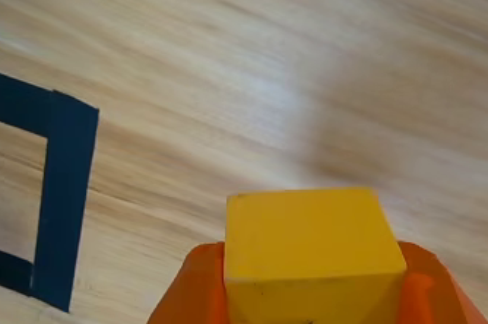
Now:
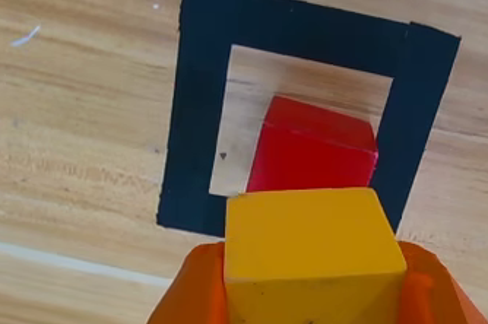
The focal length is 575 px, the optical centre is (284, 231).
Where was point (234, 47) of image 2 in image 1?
out of view
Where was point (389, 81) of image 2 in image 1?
[44, 140]
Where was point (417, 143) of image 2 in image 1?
[78, 201]
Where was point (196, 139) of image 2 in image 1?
out of view
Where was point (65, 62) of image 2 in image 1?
out of view
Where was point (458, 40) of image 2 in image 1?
[96, 111]
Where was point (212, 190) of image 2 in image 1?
out of view
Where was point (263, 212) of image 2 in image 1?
moved
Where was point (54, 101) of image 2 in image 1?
out of view
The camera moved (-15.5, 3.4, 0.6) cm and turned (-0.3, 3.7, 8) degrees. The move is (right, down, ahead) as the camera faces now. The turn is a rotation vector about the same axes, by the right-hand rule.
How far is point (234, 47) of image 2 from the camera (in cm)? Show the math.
Match in image 1: out of view, so can't triangulate
Depth ≈ 21.5 cm
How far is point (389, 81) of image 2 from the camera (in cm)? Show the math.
Match in image 1: (44, 140)
Lens distortion: small
Without the rotation = (44, 140) rotated by (0.3, -3.7, -8) degrees = (-12, 172)
Shift in x = -12 - 389 = -401 px
Pixels from centre = -12 - 284 = -296 px
Depth = (focal length * move right - pixels from centre * move ahead) / shift = (575 * (-15.5) - (-296) * 0.6) / (-401) = (-8912.5 - (-177.6)) / (-401) = -8734.9 / (-401) = 21.8 cm
